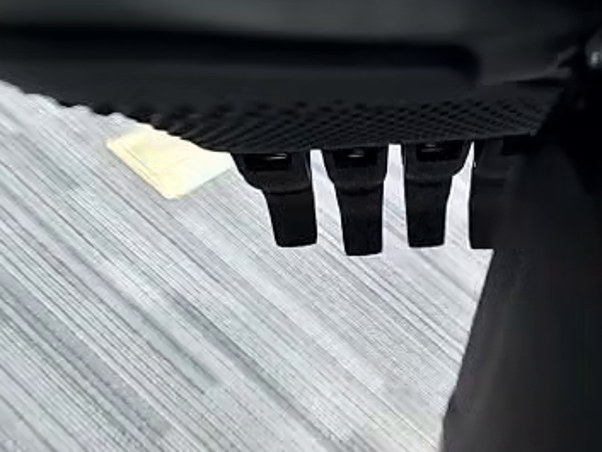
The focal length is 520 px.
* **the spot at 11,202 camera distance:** 767 mm
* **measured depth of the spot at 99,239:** 762 mm
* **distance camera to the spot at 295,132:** 87 mm
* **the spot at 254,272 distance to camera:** 778 mm
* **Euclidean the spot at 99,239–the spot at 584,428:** 761 mm
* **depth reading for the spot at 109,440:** 652 mm
